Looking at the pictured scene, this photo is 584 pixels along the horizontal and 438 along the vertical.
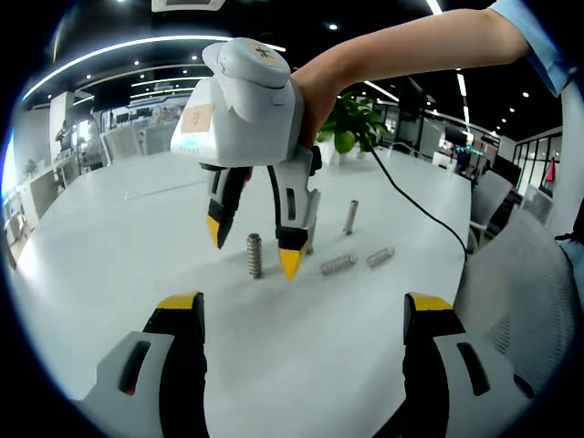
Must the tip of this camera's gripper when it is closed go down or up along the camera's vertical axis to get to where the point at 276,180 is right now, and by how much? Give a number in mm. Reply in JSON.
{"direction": "up", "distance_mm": 84}

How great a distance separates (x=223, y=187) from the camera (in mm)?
173

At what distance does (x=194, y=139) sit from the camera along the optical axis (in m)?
0.09

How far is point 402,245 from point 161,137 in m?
1.15

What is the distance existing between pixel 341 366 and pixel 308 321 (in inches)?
2.27

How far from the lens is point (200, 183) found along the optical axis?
0.45 metres

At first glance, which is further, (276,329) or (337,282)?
(337,282)

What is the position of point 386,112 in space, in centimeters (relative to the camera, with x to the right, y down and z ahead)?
(272.8, -315.8, 509.2)

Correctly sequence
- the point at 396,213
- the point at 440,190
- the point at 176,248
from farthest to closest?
the point at 440,190 → the point at 396,213 → the point at 176,248

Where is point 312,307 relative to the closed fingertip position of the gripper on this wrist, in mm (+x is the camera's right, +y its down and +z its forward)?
(10, 42, 70)

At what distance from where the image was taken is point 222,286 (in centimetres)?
19.4

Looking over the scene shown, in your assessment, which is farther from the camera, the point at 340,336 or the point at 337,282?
the point at 337,282

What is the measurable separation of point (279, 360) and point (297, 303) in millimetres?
69

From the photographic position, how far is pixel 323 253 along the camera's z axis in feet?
0.88

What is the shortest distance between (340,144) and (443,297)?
55.9 cm

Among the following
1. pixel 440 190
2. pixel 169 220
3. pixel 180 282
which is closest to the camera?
pixel 180 282

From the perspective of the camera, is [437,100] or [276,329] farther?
[437,100]

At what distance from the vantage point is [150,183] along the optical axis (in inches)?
16.92

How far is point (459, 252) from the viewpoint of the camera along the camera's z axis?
0.932ft

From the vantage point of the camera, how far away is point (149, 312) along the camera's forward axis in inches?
5.42

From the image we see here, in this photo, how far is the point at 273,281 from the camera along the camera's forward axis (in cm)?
21.3

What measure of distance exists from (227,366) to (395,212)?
431 mm

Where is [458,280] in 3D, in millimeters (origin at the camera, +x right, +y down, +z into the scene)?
(253, 109, 217)

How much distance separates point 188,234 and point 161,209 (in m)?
0.12

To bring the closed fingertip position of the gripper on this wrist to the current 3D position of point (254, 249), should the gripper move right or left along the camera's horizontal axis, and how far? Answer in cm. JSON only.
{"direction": "left", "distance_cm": 5.0}

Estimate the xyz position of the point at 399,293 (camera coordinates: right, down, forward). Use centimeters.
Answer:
(12.4, 10.1, 20.4)

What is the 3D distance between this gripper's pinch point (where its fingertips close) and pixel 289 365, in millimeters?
73
